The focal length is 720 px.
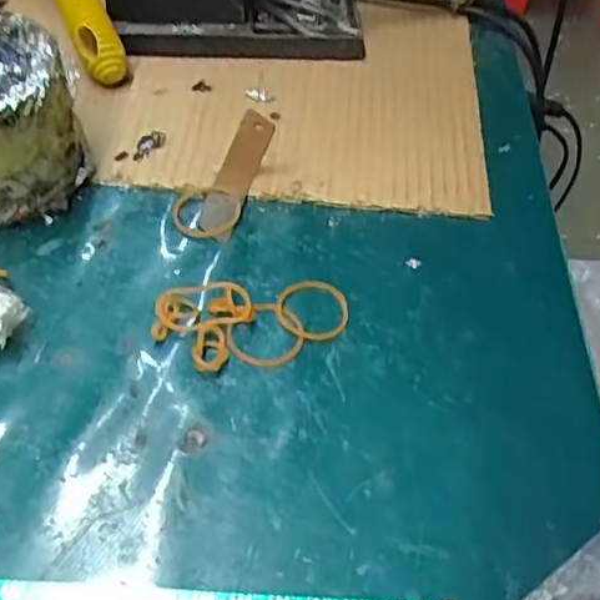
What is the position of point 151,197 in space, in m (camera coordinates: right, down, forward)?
(-0.072, -0.049, 0.350)

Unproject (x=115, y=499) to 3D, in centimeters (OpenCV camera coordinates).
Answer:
(-6.4, 6.9, 25.1)

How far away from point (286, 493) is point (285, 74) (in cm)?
25.2

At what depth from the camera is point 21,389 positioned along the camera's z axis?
0.916 ft

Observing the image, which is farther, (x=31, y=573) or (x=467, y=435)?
(x=467, y=435)

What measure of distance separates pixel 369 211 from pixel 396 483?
0.462 feet

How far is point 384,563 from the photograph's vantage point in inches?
9.42

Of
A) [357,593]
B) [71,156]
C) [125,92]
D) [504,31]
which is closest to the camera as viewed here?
[357,593]

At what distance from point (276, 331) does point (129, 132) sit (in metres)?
0.15

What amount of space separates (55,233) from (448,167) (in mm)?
193

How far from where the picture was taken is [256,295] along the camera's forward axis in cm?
31.6

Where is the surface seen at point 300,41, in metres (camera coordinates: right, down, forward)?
(0.000, -0.151, 0.423)

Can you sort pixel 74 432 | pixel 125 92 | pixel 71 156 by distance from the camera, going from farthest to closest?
1. pixel 125 92
2. pixel 71 156
3. pixel 74 432

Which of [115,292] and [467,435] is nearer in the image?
[467,435]

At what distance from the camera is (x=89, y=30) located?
0.39 metres

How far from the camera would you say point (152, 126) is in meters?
0.38

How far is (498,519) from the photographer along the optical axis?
0.25m

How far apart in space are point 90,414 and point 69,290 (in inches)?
2.57

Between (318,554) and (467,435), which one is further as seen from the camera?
(467,435)

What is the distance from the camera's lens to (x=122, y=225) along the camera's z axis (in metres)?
0.34

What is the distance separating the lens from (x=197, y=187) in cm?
35.5

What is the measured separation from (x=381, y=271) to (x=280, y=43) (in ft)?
0.57

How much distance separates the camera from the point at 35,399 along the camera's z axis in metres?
0.28
